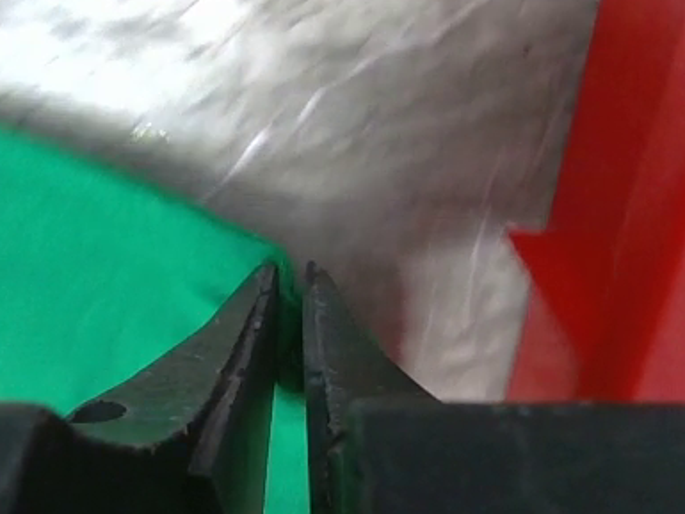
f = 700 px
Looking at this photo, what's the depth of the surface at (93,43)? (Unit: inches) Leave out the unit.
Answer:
6
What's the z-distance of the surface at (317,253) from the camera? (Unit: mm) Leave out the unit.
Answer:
175
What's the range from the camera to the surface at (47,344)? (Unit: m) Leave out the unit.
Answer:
0.18
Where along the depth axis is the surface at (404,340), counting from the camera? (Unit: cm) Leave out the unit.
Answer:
19
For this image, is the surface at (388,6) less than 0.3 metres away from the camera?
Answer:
Yes.
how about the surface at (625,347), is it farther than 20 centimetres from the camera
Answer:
No.
